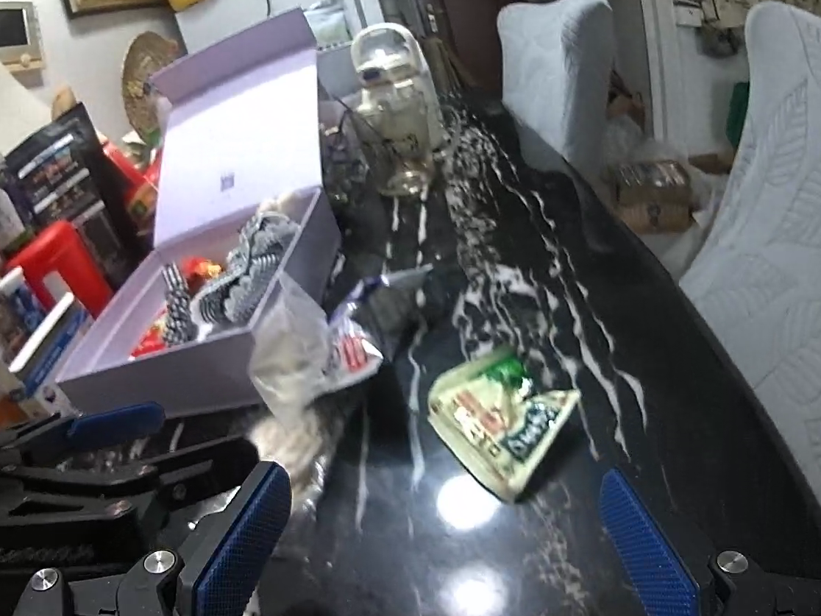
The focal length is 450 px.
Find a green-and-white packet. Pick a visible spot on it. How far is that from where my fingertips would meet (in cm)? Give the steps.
Where the fingertips would meet: pixel (450, 465), depth ≈ 12.9 cm
Green-and-white packet: pixel (498, 420), depth ≈ 21.4 cm
Forward = object depth − fingertip depth = 21.4 − 12.9 = 8.5 cm
Right of the fingertips ≈ 2.4 cm
Down from the fingertips ≈ 0.2 cm
Distance = √(forward² + right² + down²) = √(8.5² + 2.4² + 0.2²) = 8.8 cm
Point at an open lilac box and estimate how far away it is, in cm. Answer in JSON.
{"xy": [214, 367], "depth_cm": 26.7}
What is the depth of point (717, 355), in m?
0.23
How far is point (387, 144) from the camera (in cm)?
46.6
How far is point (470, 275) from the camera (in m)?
0.35
